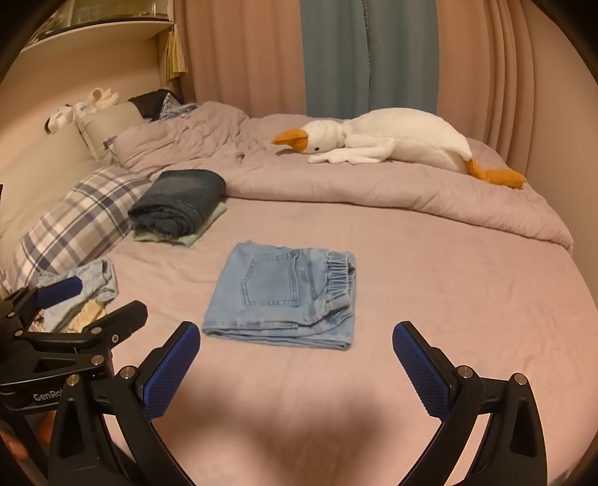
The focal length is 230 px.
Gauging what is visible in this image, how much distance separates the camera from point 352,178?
548 mm

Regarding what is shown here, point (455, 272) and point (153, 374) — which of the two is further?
point (455, 272)

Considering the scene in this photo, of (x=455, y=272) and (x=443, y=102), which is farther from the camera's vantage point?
(x=443, y=102)

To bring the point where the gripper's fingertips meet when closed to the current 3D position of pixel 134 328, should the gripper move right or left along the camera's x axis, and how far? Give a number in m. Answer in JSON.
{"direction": "left", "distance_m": 0.099}

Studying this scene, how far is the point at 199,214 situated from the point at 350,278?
0.364 m

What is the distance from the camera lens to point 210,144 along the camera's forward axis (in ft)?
2.865

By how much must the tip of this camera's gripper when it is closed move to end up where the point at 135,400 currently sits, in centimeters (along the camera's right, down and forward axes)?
(-5.5, 1.1, -7.8)

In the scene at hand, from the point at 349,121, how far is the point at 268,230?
572 mm

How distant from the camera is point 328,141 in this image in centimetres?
72.8

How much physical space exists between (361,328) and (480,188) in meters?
0.559

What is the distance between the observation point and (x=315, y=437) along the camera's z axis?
0.205m

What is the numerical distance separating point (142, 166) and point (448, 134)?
1061 millimetres

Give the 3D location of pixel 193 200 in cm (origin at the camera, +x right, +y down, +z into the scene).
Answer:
(-24.5, -13.3, 49.4)

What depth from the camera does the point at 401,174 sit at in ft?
1.774

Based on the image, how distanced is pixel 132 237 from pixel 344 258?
599 millimetres

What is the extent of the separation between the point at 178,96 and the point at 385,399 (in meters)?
1.719

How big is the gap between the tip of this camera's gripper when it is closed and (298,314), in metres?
0.185

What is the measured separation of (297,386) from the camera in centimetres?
25.8

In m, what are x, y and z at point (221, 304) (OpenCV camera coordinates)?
(-0.119, 0.073, 0.339)

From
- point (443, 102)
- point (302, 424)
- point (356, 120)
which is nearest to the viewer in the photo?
point (302, 424)

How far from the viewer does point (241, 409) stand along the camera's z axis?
237 mm

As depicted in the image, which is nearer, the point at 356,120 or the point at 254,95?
the point at 356,120

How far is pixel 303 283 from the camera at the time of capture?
1.131 ft

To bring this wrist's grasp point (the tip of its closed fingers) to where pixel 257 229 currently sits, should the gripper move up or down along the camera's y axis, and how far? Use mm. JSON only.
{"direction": "up", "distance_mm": 100}

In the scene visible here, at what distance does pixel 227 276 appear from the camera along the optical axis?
38.0 cm

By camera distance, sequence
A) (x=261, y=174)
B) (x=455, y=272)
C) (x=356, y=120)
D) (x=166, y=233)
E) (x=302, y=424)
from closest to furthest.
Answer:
(x=302, y=424), (x=455, y=272), (x=166, y=233), (x=261, y=174), (x=356, y=120)

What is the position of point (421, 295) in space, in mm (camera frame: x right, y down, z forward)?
(208, 65, 346)
